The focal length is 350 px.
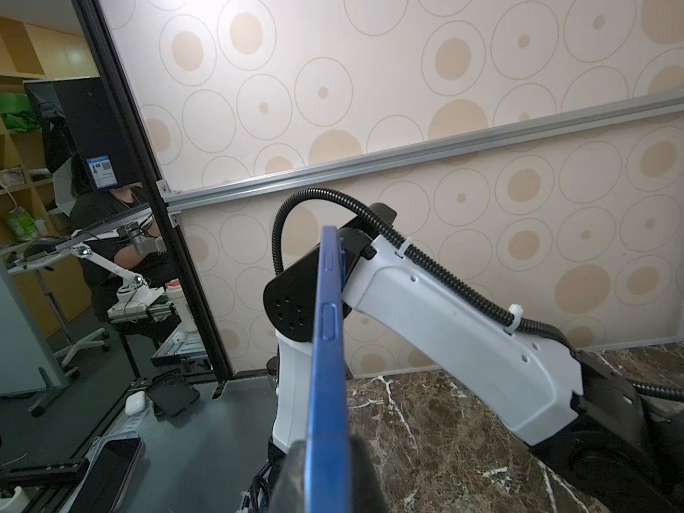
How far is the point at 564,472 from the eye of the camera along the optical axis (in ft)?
0.810

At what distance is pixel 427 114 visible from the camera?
2.048ft

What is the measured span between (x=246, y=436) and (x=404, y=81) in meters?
0.680

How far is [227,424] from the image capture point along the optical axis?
2.294 feet

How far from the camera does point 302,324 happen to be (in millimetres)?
286

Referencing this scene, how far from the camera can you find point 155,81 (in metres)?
0.624

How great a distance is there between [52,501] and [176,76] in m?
0.760

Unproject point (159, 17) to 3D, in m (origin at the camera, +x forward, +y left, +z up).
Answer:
(0.588, 0.316, 0.386)

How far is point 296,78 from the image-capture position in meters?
0.612

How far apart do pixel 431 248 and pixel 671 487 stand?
50.8 cm

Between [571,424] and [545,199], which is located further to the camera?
[545,199]

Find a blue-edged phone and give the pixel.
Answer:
(330, 329)

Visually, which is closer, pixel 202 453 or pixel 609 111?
pixel 609 111

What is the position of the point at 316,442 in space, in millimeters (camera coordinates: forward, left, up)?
(74, 6, -38)

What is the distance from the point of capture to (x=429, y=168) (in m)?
0.658

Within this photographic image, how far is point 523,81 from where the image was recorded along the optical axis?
1.972 ft

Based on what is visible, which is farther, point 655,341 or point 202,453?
point 655,341

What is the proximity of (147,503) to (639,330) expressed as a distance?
3.290ft
